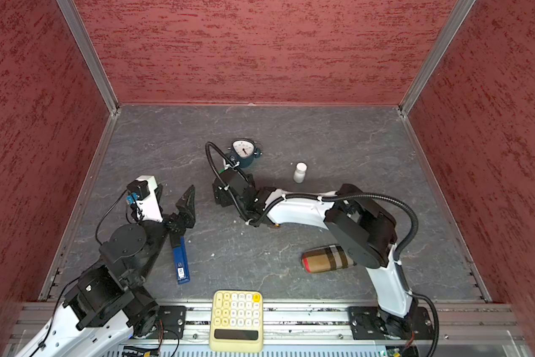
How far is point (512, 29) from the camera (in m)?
0.77
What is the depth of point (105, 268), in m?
0.55
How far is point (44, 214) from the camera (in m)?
0.86
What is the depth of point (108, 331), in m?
0.61
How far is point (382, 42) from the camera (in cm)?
103.9
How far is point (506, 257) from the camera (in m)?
0.79
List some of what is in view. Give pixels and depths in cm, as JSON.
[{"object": "yellow calculator", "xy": [237, 319], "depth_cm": 74.3}]
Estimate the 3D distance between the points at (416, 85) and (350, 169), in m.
0.44
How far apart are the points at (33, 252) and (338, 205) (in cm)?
80.5
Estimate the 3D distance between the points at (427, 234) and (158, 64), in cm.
104.6
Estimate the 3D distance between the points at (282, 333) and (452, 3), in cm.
105.8
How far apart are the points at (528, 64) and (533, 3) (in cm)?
14.2
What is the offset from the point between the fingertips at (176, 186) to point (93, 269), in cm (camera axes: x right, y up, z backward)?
-11.4, -12.2, 15.4
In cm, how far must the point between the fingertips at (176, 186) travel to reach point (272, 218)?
22.9
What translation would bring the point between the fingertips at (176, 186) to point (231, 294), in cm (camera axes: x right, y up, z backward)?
12.1, -29.1, -8.4
